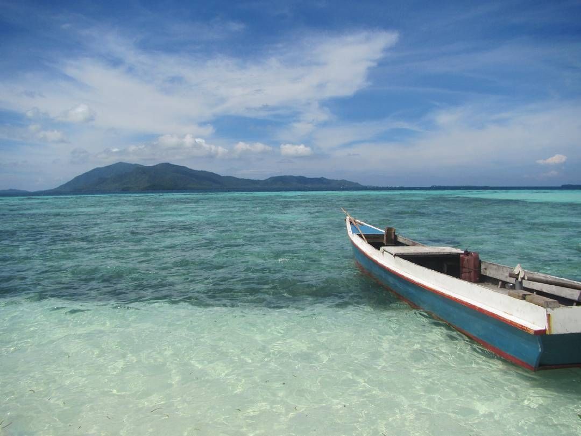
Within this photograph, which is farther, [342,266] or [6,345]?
[342,266]

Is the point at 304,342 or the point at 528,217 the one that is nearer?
the point at 304,342

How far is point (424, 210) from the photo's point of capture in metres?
45.2

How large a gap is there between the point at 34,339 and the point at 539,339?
10.8 meters

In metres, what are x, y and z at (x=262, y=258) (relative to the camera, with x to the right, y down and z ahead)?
(-1.34, 1.92, 16.81)

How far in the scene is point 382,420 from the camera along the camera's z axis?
18.8 ft

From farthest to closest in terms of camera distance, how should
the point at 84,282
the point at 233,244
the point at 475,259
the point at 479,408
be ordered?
the point at 233,244 → the point at 84,282 → the point at 475,259 → the point at 479,408

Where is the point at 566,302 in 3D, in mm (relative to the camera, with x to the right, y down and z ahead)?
(5976, 1837, 7707)

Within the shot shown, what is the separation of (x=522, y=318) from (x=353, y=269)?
838 cm

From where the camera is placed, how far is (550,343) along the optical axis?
20.4 feet

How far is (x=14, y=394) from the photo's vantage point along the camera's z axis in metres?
6.43

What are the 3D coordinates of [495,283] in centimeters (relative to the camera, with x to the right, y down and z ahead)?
(574, 183, 998)

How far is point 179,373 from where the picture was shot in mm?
7066

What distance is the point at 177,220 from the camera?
3525 centimetres

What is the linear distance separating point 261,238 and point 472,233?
1428 centimetres

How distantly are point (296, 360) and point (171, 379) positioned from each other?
2.50m

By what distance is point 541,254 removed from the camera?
17328mm

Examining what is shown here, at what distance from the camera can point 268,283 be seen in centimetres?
1284

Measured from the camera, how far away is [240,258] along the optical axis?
55.8ft

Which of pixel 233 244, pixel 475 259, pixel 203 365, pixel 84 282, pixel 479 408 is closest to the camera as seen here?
pixel 479 408

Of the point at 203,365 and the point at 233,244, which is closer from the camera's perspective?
the point at 203,365

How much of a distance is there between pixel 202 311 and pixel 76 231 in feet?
73.2

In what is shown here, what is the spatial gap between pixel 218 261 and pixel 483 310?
11.6 m
